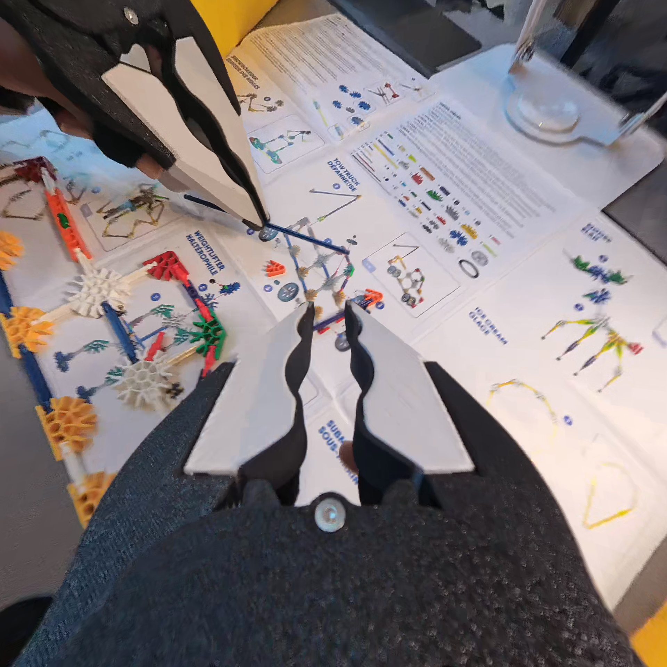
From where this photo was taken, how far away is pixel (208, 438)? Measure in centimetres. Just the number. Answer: 7.0
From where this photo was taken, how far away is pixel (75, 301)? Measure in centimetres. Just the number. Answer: 19.7
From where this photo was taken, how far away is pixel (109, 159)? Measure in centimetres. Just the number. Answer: 24.6
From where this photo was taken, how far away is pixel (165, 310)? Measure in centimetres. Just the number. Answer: 20.5
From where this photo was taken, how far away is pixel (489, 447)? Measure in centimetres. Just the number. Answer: 6.8
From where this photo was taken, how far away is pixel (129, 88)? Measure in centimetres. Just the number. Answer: 13.8
